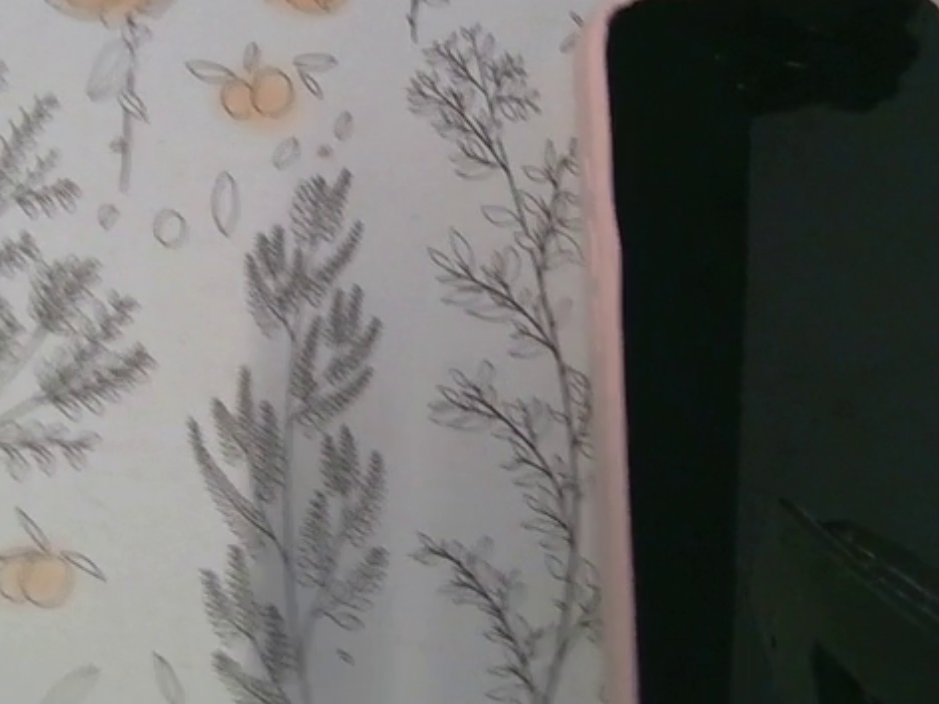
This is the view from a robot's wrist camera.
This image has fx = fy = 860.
Input: left/right distance from the fingertips to the pink case located at <794, 326>
Use millimetres.
Output: From here, 76 mm to the right.
Input: Tell me whether the jaws would still fall short of the pink case located at <794, 326> once pushed 40 mm along their axis.
Output: Yes
